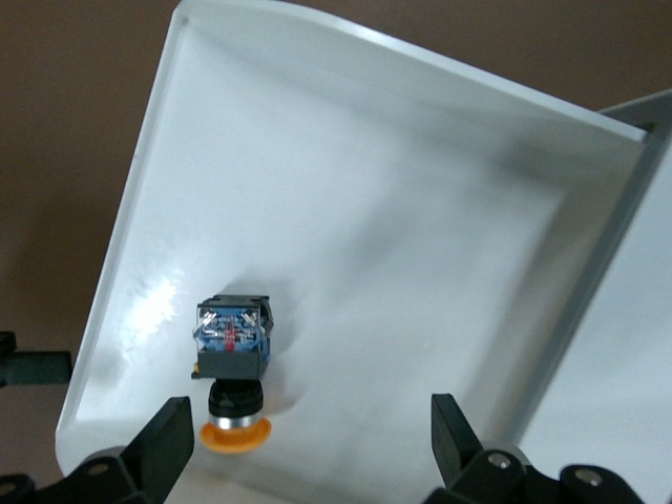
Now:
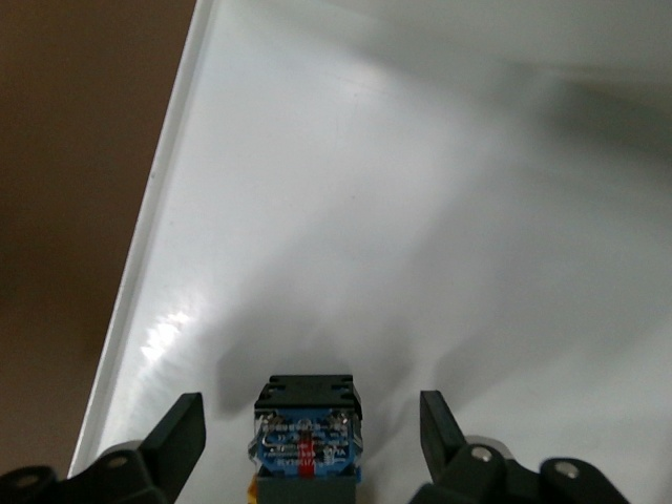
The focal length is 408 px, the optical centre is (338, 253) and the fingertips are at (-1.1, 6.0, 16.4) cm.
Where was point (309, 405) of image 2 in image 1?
[231, 306]
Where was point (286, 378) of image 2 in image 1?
[223, 294]
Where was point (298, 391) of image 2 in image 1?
[229, 300]
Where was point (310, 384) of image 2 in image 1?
[238, 298]
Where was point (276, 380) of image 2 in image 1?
[218, 296]
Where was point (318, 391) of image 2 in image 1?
[241, 300]
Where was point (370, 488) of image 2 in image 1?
[280, 372]
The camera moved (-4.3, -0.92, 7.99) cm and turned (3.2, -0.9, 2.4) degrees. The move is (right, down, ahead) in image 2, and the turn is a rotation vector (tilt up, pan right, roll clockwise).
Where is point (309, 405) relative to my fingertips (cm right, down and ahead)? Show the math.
Same point in image 1: (231, 306)
Lens distortion: small
Corrected for the turn = (231, 306) rotated by (-3.2, 0.9, -2.4) degrees = (240, 333)
Disparity in y = 333 − 405 = -72 px
Pixels from centre = 333 − 253 = 80 px
Depth = (focal length × move down − pixels from centre × move ahead) ÷ disparity = (408 × (-0.92) − 80 × 7.99) ÷ (-72) = (-375.36 − 639.2) ÷ (-72) = -1014.56 ÷ (-72) = 14.1 cm
Right of the camera = (x − centre x) × depth ÷ focal length = (309 − 338) × 14.1 ÷ 408 = -1.0 cm
Down from the camera = (y − centre y) × depth ÷ focal length = (405 − 253) × 14.1 ÷ 408 = 5.3 cm
From the fingertips = (right, down, depth) − fingertips = (-1.0, 5.3, 14.1) − (-1.1, 6.0, 16.4) = (0.1, -0.7, -2.3) cm
Is that point where the fingertips would close? maybe
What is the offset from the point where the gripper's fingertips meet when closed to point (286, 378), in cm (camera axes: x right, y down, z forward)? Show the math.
Same point in image 1: (223, 294)
Lens distortion: small
Corrected for the turn = (223, 294) rotated by (-3.2, 0.9, -2.4) degrees = (231, 322)
Disparity in y = 322 − 378 = -56 px
Pixels from centre = 322 − 253 = 69 px
Depth = (focal length × move down − pixels from centre × move ahead) ÷ disparity = (408 × (-0.92) − 69 × 7.99) ÷ (-56) = (-375.36 − 551.31) ÷ (-56) = -926.67 ÷ (-56) = 16.5 cm
Right of the camera = (x − centre x) × depth ÷ focal length = (286 − 338) × 16.5 ÷ 408 = -2.1 cm
Down from the camera = (y − centre y) × depth ÷ focal length = (378 − 253) × 16.5 ÷ 408 = 5.1 cm
From the fingertips = (right, down, depth) − fingertips = (-2.1, 5.1, 16.5) − (-1.1, 6.0, 16.4) = (-1.0, -0.9, 0.1) cm
Is that point where the fingertips would close? yes
